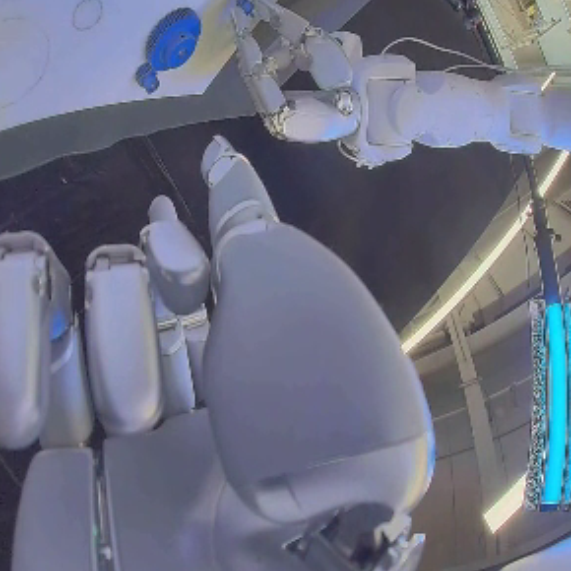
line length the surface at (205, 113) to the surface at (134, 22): 12 inches
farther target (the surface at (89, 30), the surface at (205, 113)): the surface at (205, 113)
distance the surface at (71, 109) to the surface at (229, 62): 10 inches
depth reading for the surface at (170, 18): 7 inches
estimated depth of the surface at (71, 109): 6 inches
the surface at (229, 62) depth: 13 inches
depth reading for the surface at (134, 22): 6 inches
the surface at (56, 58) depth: 4 inches
